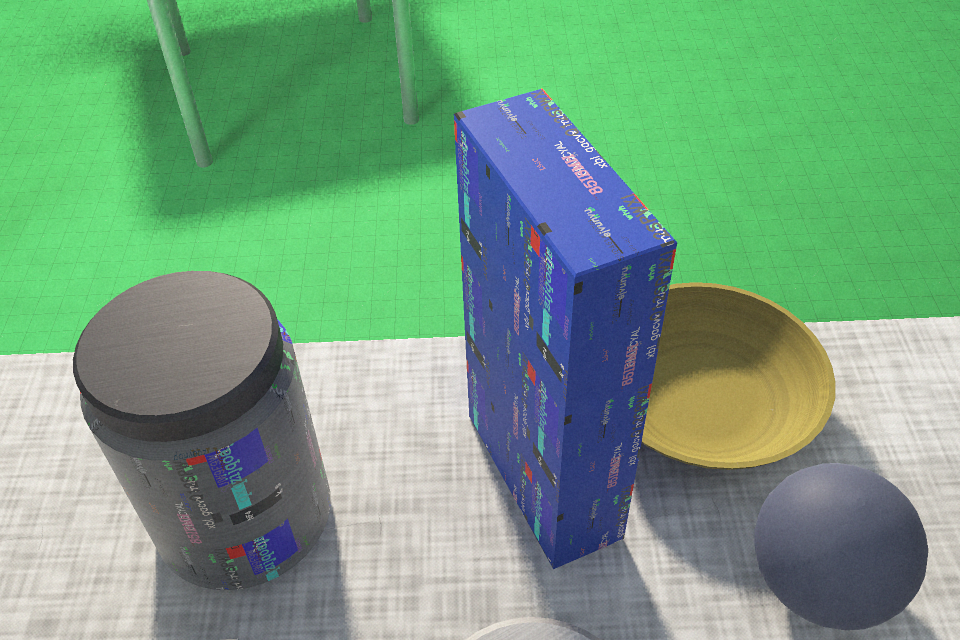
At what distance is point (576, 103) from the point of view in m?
1.77

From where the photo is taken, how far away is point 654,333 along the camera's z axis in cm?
32.3

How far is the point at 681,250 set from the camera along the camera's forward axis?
1.50 meters

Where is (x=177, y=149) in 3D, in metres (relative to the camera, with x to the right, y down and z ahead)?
(-0.546, -0.308, 1.703)

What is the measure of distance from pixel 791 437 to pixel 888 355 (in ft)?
0.31

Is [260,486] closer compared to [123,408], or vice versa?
[123,408]

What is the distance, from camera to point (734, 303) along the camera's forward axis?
0.50 m

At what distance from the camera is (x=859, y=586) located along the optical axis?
35.6 centimetres

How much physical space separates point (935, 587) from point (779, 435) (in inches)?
3.63

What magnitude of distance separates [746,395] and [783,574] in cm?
12.4

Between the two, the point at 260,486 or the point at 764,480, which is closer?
the point at 260,486

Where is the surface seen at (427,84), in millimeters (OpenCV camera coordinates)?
(-102, -456, 1824)

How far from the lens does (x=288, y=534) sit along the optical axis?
0.40 metres

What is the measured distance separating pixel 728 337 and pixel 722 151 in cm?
124.2

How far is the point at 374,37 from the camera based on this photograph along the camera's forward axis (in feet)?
6.38

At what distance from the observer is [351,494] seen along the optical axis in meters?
0.45

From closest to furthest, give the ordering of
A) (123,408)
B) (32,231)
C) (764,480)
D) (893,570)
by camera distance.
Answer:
1. (123,408)
2. (893,570)
3. (764,480)
4. (32,231)
